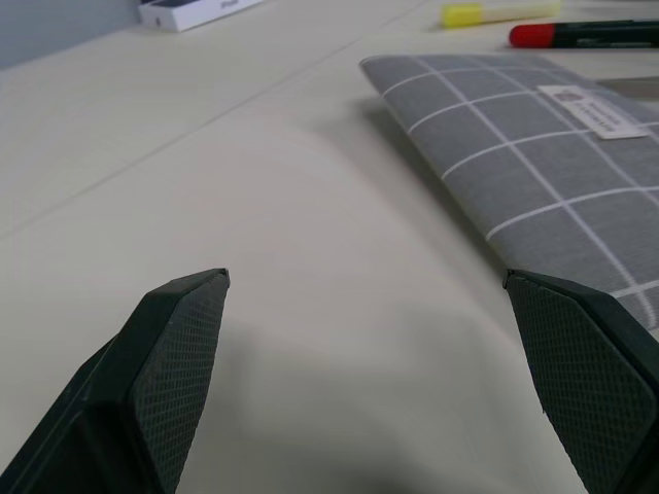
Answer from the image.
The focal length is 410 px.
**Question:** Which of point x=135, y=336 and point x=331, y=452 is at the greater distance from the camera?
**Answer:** point x=331, y=452

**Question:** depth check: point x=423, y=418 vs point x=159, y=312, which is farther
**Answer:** point x=423, y=418

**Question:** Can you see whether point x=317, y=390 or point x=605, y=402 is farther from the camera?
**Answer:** point x=317, y=390

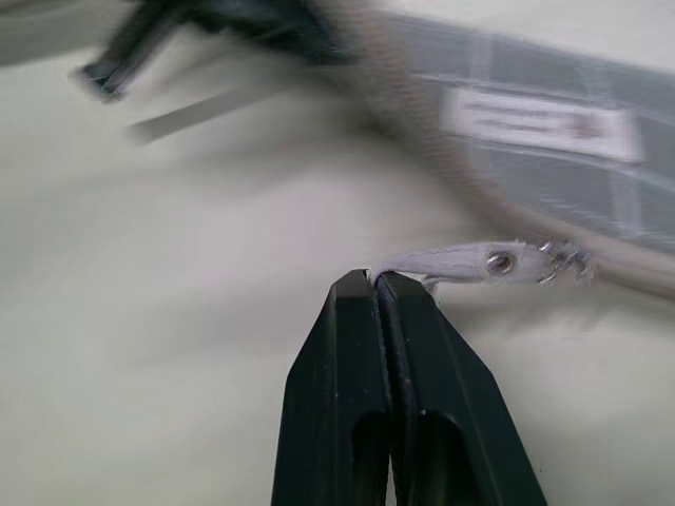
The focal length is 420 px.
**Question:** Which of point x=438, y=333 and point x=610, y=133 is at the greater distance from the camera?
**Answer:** point x=610, y=133

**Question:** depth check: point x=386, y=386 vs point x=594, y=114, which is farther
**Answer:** point x=594, y=114

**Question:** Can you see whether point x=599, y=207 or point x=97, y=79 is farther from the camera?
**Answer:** point x=97, y=79

